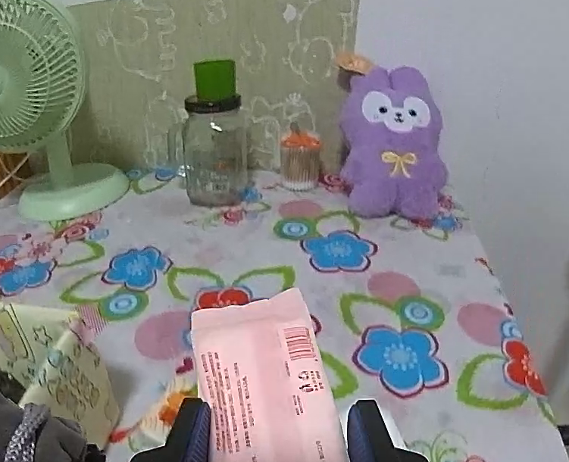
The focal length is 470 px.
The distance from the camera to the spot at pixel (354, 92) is 61.0 centimeters.
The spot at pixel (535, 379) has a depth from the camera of 34.1 centimeters.
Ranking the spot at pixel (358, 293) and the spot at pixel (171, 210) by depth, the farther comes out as the spot at pixel (171, 210).
